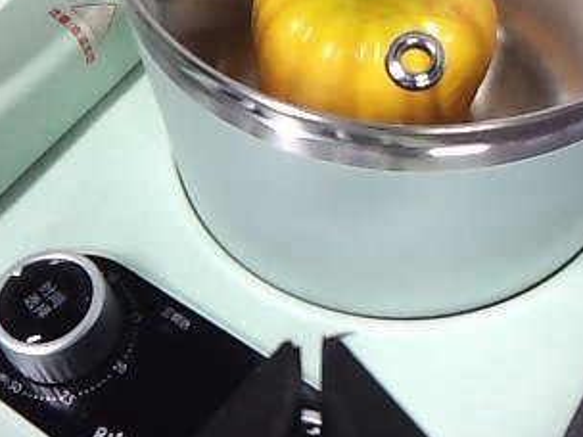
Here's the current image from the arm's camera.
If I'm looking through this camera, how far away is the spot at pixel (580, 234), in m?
0.253
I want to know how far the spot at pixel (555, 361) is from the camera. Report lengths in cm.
25.1
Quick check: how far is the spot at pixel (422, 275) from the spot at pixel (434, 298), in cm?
1.6
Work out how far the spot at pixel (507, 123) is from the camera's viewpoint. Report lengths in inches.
7.3
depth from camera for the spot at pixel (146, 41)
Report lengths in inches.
8.5
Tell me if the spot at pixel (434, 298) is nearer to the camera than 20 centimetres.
no
